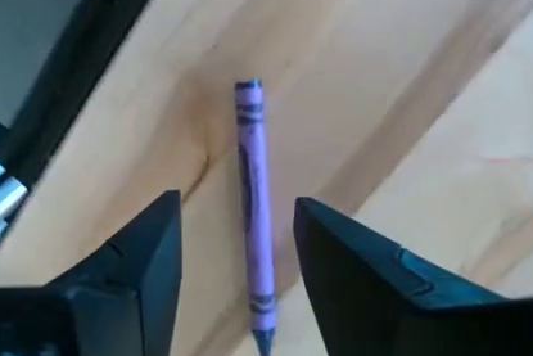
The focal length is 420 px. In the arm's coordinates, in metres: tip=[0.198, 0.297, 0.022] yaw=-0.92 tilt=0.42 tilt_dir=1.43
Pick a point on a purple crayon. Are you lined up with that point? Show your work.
Purple crayon: pixel (252, 217)
Going straight down, the gripper lands at: (266, 194)
Error right in the image ≈ -0.005 m
Error up in the image ≈ -0.008 m
Image right, in the arm's axes = (cos(yaw), sin(yaw)) = (cos(-0.92), sin(-0.92)) = (0.606, -0.796)
Image up, in the arm's axes = (-sin(yaw), cos(yaw)) = (0.796, 0.606)
Move = error right × image right + error up × image up = -0.005 × (0.606, -0.796) + (-0.008) × (0.796, 0.606) = (-0.009, -0.001) m
Goal = tip + move = (0.198, 0.297) + (-0.009, -0.001) = (0.189, 0.296) m
Distance to move = √((-0.009)² + (-0.001)²) = 0.009 m
Lined up (within 0.02 m)? 0.009 < 0.02, so yes
